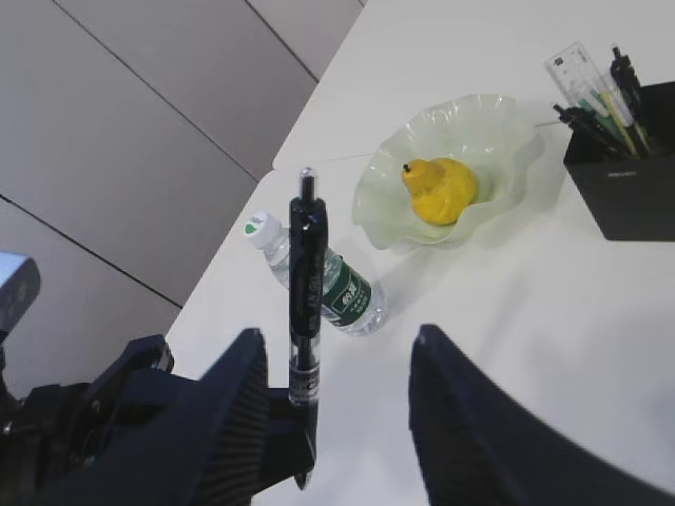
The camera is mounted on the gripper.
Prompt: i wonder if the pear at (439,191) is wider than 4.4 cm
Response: Yes.

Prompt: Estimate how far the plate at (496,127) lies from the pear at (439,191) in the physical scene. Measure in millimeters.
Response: 115 mm.

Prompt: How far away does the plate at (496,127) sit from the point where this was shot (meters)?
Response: 0.589 m.

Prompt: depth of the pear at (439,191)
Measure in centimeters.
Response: 54.5 cm.

